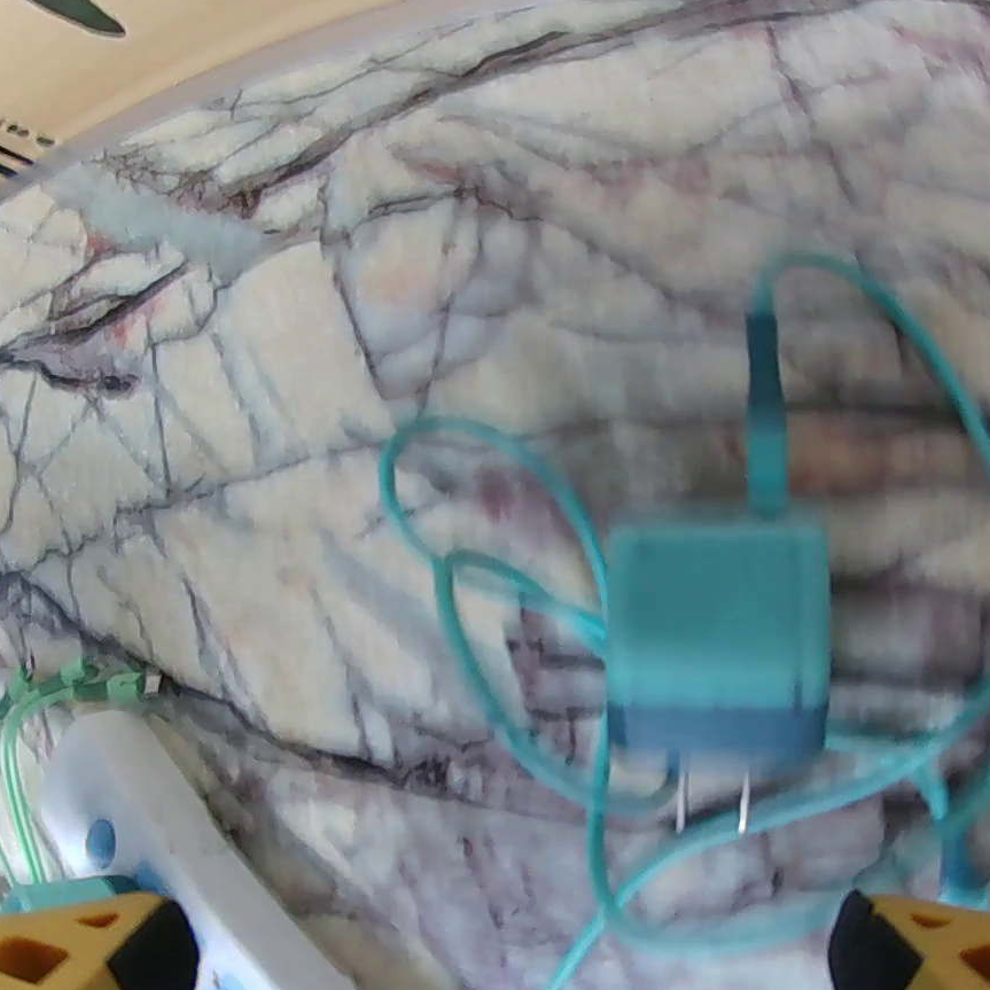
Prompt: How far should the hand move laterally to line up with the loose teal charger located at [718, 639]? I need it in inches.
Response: right 1.3

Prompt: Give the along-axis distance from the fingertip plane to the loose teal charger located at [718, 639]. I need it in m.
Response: 0.048

